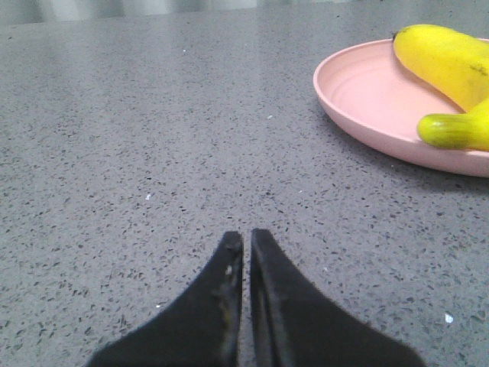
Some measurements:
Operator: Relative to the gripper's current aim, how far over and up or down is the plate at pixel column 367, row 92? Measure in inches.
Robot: right by 4.1 inches and up by 0.8 inches
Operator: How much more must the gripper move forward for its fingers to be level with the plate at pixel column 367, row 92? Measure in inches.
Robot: approximately 8.3 inches
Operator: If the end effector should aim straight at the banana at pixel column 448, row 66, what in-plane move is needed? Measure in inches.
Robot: right by 5.7 inches and up by 1.8 inches
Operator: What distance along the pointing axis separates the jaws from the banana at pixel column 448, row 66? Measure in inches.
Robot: approximately 6.9 inches
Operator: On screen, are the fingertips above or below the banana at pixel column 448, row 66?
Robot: below
